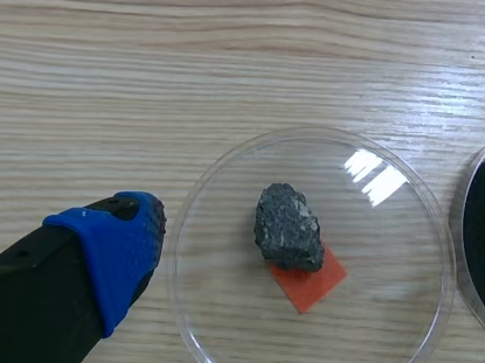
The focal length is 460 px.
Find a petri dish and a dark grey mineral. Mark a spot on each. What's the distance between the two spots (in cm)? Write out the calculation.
Petri dish: at (326, 360), depth ≈ 15.5 cm
Dark grey mineral: at (286, 230), depth ≈ 13.8 cm
Offset across the image ≈ 4.6 cm
Depth offset = 15.5 - 13.8 = 1.7 cm
Total distance = √(offset across the image² + depth offset²) = √(4.6² + 1.7²) = 4.9 cm
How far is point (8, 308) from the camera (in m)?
0.07
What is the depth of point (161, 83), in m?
0.17
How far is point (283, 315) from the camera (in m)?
0.16
